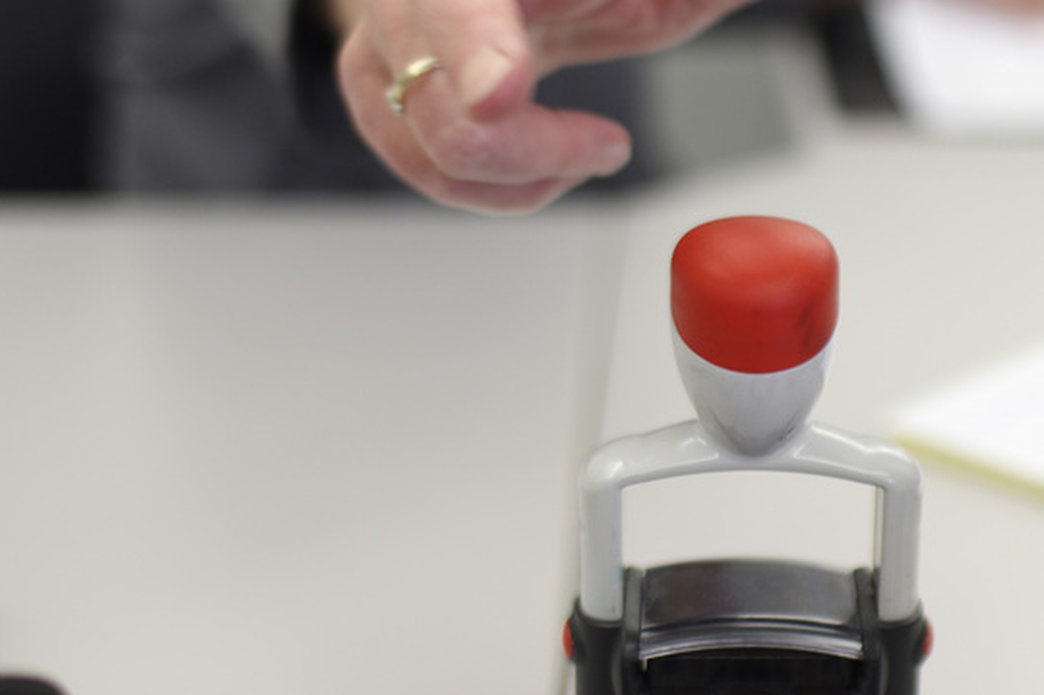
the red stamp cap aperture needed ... 3.6 cm.
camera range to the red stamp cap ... 44.7 cm.
